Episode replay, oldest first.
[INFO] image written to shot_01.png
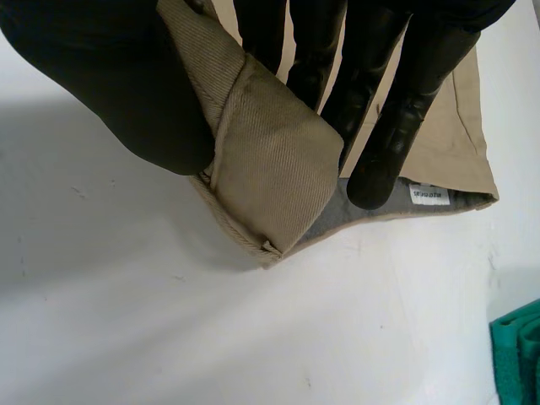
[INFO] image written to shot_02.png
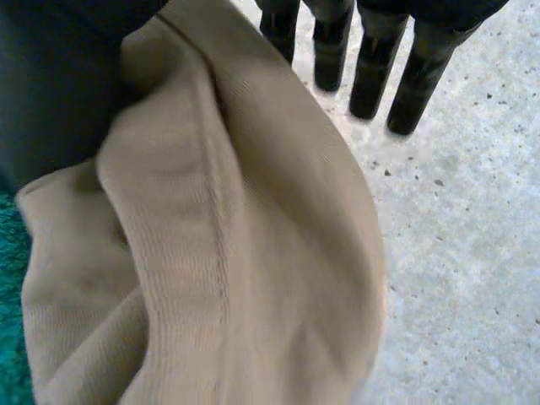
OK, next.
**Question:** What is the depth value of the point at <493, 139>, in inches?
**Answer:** Its depth is about 18.5 in.

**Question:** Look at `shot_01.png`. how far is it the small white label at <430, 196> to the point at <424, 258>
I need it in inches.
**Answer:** About 2.2 in apart.

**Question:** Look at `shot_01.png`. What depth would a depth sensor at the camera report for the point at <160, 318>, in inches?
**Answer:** Close to 6.4 in.

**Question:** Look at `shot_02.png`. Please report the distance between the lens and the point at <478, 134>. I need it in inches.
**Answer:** The point at <478, 134> sits about 18.7 in away.

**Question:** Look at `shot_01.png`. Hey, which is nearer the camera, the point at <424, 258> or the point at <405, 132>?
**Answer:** The point at <405, 132>.

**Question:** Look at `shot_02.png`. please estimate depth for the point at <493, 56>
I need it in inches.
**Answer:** I'd say 18.8 in.

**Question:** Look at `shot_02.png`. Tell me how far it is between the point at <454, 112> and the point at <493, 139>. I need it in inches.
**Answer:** Approximately 2.6 in.

